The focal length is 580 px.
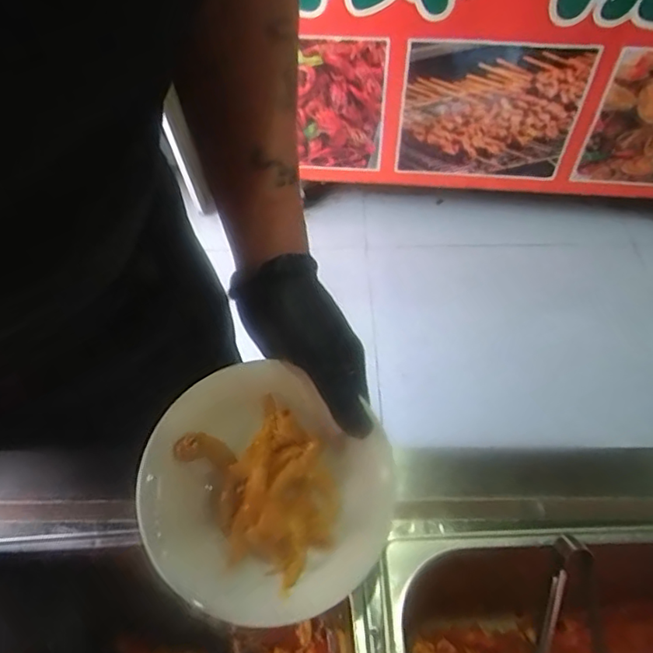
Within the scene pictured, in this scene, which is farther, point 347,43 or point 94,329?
point 347,43

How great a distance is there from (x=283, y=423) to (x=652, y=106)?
4.758 ft

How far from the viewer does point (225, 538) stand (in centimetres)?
40.2

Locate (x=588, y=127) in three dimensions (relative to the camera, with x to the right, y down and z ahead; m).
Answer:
(0.712, -0.539, 1.561)

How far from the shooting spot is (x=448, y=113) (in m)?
1.578

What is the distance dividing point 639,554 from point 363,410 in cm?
32.9

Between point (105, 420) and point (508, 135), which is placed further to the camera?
point (508, 135)

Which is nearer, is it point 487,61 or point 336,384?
point 336,384

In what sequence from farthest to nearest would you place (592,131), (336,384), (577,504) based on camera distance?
1. (592,131)
2. (577,504)
3. (336,384)

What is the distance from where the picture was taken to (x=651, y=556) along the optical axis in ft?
1.707

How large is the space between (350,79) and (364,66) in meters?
0.051

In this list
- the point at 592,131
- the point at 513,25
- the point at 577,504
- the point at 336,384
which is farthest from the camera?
the point at 592,131

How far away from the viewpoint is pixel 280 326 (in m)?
0.419

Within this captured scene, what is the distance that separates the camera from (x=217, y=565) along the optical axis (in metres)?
0.392

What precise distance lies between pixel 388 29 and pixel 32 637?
1.431m

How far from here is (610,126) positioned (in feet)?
5.155

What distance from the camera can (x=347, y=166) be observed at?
1.653 metres

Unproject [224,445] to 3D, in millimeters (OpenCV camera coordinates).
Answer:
(-75, 86, 419)

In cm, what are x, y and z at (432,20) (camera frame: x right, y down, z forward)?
(24.7, -71.2, 133.8)

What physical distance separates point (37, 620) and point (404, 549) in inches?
10.28

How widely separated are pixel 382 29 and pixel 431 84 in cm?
20.3

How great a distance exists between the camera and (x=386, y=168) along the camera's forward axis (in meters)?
1.719

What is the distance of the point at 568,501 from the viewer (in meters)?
0.463
